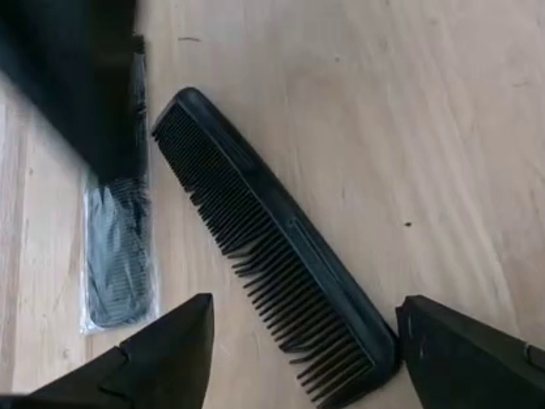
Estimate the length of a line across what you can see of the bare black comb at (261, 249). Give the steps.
Actual span: about 2.9 cm
Endpoints: (232, 269), (309, 220)
Span in pixels = sqrt((309 - 232)^2 + (269 - 220)^2) = 91 px
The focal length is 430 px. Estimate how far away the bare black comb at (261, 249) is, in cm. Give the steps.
Distance = focal length * actual span / span in pixels = 430 * 2.9 / 91 = 13.7 cm
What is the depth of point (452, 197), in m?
0.11
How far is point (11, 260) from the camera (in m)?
0.20
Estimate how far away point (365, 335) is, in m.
0.11
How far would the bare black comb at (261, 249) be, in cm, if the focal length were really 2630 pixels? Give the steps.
Distance = focal length * actual span / span in pixels = 2630 * 2.9 / 91 = 83.8 cm
